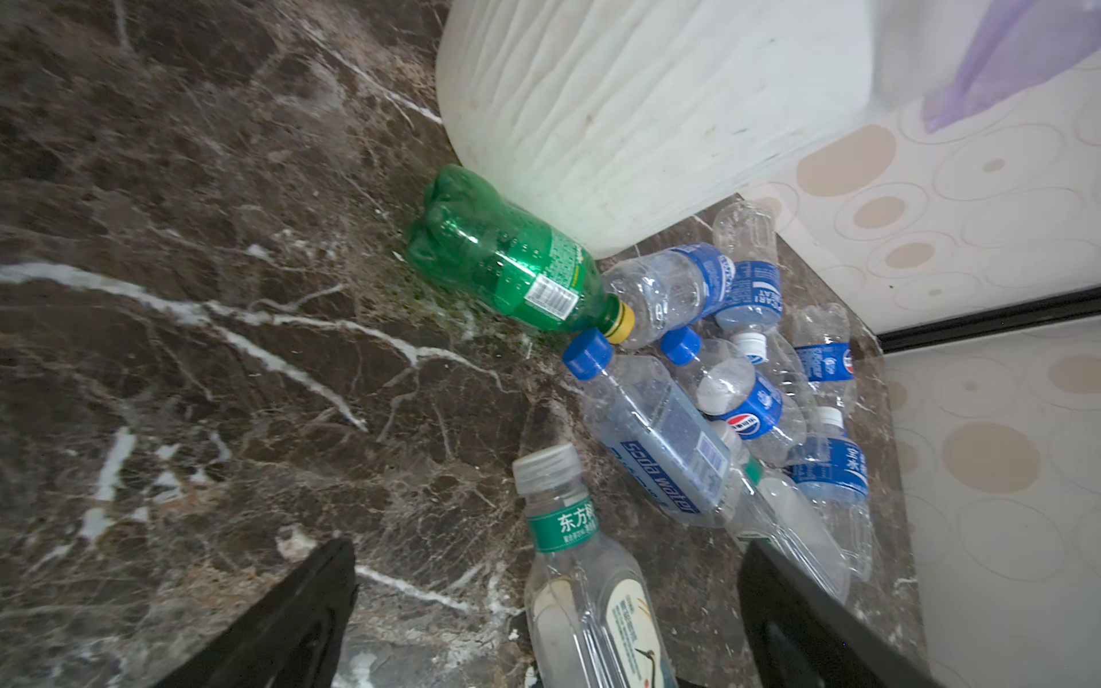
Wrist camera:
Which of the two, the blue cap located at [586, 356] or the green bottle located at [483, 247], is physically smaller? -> the blue cap
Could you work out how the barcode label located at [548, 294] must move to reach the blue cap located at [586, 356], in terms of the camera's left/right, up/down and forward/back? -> right 2.5 cm, down 3.5 cm and forward 2.2 cm
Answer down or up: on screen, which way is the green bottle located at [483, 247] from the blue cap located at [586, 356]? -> up
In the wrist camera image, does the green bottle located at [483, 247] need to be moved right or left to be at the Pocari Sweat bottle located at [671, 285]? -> right
